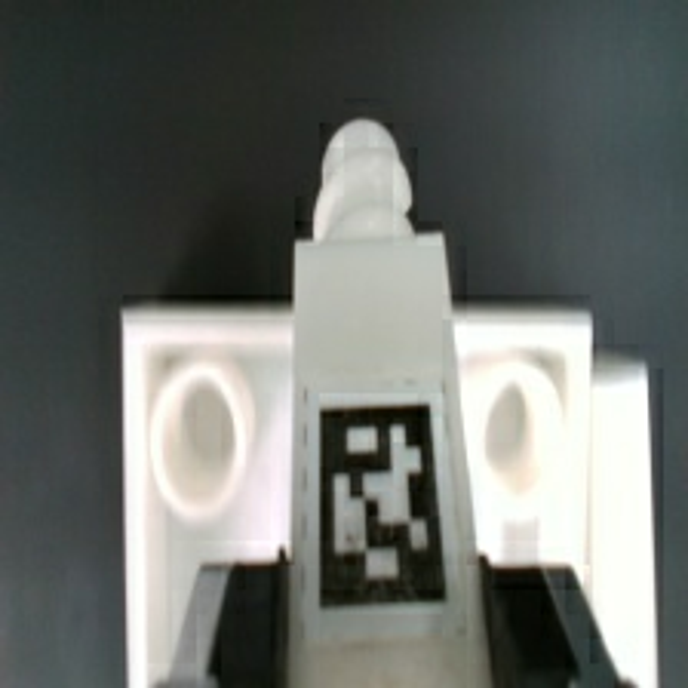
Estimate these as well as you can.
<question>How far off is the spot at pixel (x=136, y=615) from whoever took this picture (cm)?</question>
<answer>About 17.4 centimeters</answer>
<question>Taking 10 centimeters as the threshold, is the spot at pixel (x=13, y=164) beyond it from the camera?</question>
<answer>Yes</answer>
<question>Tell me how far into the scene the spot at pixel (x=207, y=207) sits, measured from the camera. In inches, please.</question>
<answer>About 7.6 inches</answer>
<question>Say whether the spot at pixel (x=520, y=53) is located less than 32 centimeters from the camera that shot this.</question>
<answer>Yes</answer>
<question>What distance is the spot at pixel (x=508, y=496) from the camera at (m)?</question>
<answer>About 0.174 meters</answer>
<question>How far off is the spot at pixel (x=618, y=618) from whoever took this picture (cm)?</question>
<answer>About 18.0 centimeters</answer>
